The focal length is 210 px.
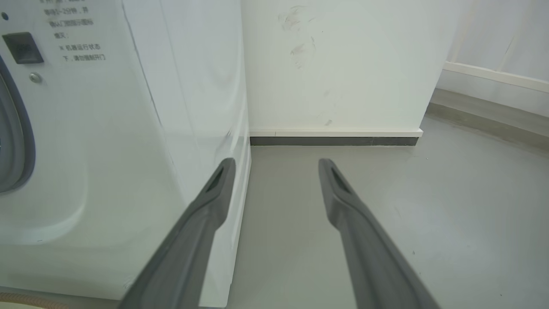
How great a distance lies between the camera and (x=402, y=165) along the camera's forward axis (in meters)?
0.787

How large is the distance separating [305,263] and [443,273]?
31.8cm

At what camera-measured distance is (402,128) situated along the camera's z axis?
830 millimetres

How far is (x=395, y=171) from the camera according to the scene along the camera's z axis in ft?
2.495

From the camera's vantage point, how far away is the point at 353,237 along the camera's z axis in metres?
0.072

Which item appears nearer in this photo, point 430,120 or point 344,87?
point 344,87

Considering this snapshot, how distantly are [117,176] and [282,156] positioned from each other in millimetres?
671

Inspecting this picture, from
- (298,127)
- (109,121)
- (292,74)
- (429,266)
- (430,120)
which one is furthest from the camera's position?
(430,120)

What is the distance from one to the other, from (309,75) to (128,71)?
26.35 inches

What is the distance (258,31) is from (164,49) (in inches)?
22.93

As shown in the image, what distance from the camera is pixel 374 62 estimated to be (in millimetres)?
701

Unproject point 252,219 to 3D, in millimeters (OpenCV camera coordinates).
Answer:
(-59, 193, 603)

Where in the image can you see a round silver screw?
(34, 77)

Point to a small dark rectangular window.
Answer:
(22,48)

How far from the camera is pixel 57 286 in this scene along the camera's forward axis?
1.230 ft

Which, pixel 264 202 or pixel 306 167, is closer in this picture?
pixel 264 202

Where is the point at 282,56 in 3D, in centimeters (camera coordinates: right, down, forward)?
(3.0, -32.0, 70.5)

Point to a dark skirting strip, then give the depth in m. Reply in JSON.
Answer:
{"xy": [335, 141], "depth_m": 0.871}

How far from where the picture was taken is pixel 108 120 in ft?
0.528

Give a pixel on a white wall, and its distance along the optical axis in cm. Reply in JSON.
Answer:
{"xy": [335, 64], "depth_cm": 70.9}

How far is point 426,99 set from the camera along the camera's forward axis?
762 millimetres

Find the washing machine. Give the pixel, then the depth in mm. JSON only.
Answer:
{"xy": [107, 149], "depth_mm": 178}
